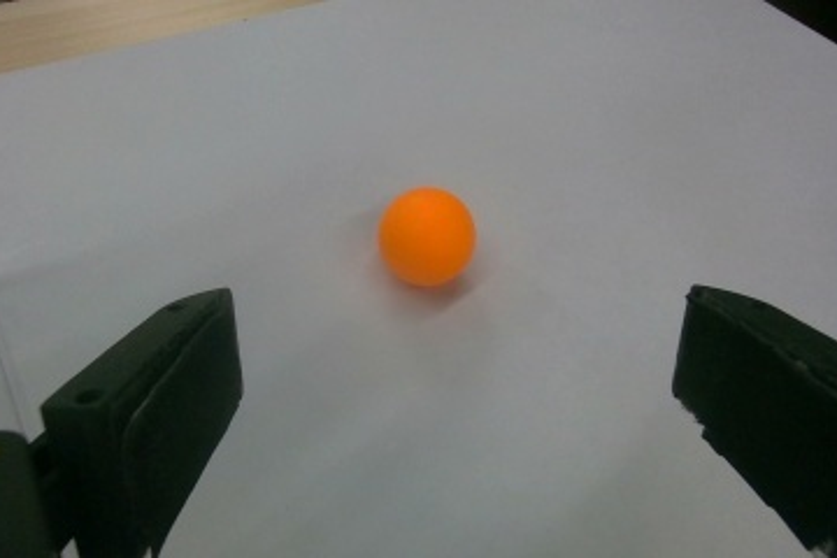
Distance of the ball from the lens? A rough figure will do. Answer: ~8 inches
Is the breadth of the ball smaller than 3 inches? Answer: yep
